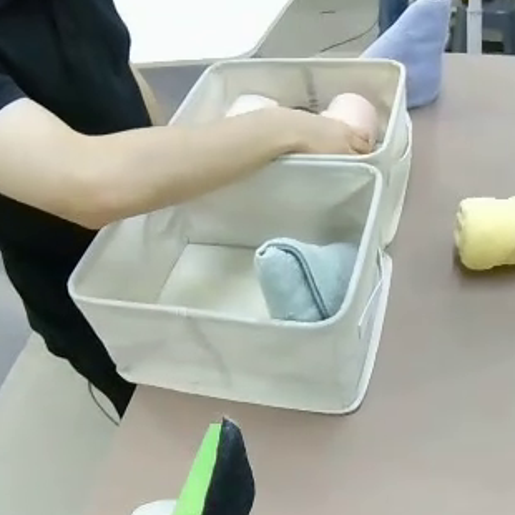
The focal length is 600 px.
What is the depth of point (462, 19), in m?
2.320
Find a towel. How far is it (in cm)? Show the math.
Pixel: (303, 278)
Opposite edges: (300, 321), (306, 244)
Size in the image = √((306 − 300)² + (321 − 244)²) = 77 px
Actual size ≈ 6.6 cm
Depth = focal length × actual size ÷ size in the image = 600 × 6.6 ÷ 77 = 51.4 cm
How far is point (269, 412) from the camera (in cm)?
58.7
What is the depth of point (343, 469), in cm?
53.7
